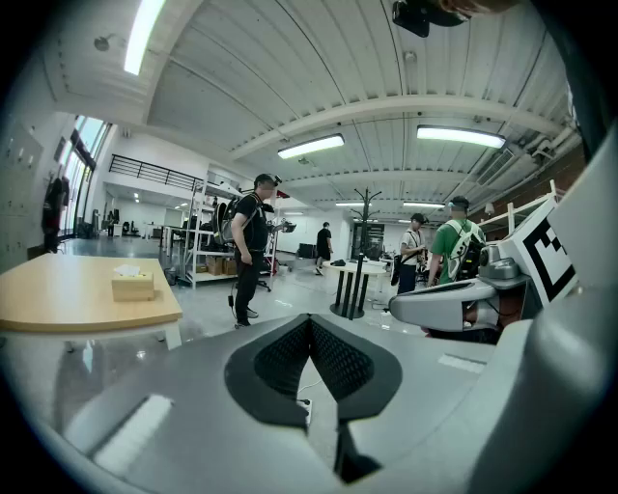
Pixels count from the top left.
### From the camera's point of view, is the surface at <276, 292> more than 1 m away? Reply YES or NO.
YES

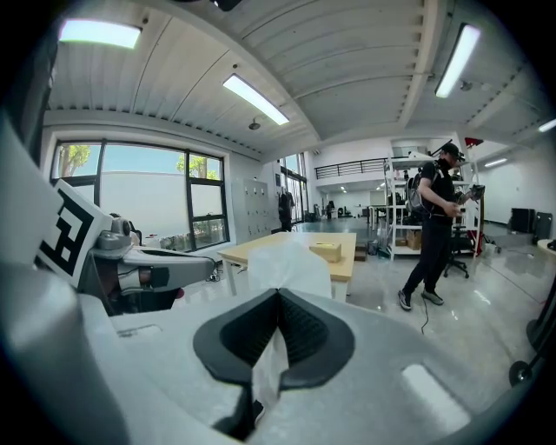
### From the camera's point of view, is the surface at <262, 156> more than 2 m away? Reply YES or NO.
YES

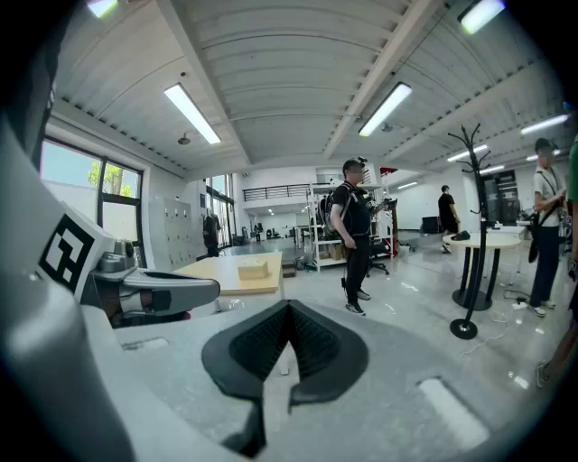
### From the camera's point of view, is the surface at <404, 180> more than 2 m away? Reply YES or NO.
YES

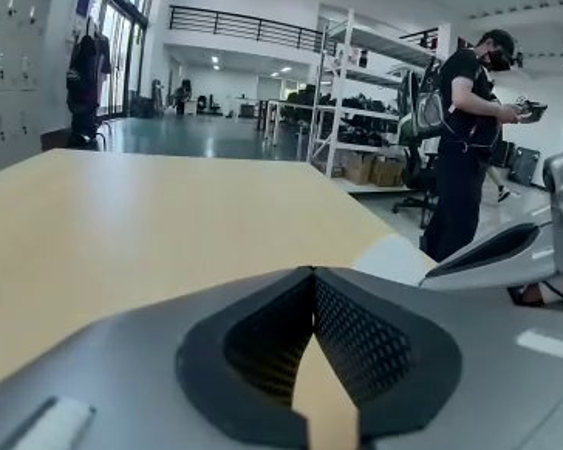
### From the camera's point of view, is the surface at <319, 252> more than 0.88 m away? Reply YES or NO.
NO

